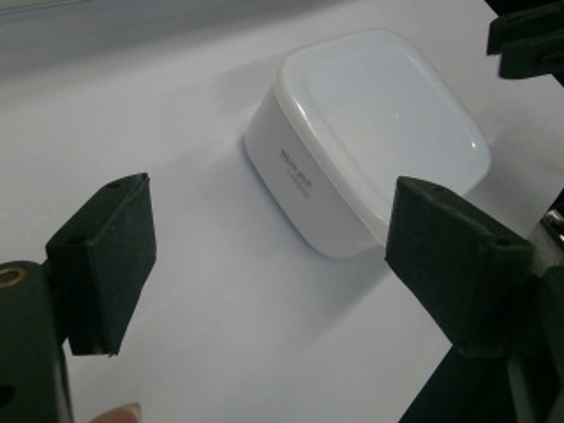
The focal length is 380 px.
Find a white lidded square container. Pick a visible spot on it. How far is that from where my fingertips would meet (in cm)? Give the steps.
Where the fingertips would meet: pixel (263, 195), depth ~ 10.8 cm
White lidded square container: pixel (365, 136), depth ~ 19.4 cm
Forward = object depth - fingertip depth = 19.4 - 10.8 = 8.6 cm
Right of the fingertips ~ 5.5 cm
Down from the fingertips ~ -3.3 cm
Distance = sqrt(forward**2 + right**2 + down**2) = sqrt(8.6**2 + 5.5**2 + (-3.3)**2) = 10.7 cm
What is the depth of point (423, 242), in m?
0.094
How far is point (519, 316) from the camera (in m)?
0.077
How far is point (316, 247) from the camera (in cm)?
22.8
